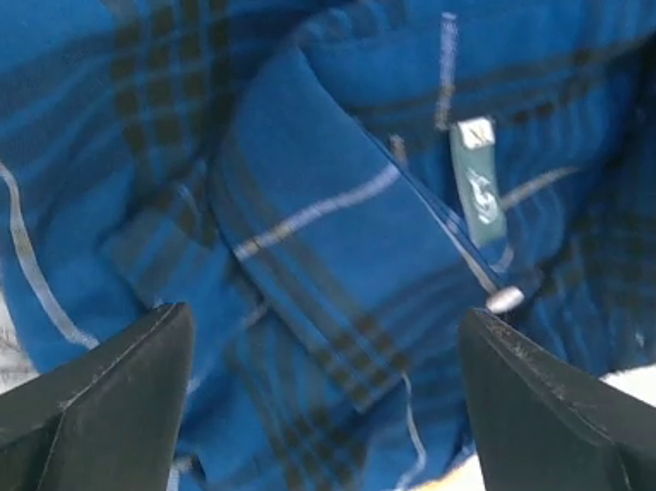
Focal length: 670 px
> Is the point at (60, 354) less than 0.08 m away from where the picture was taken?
No
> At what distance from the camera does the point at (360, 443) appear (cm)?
I'd say 22.7 cm.
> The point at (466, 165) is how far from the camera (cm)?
I'd say 20.1 cm.
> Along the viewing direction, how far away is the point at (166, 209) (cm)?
It's about 17.0 cm away.
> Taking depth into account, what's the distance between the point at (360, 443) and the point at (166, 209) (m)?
Around 0.108 m.
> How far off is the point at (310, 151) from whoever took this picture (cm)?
It's roughly 16.8 cm from the lens.
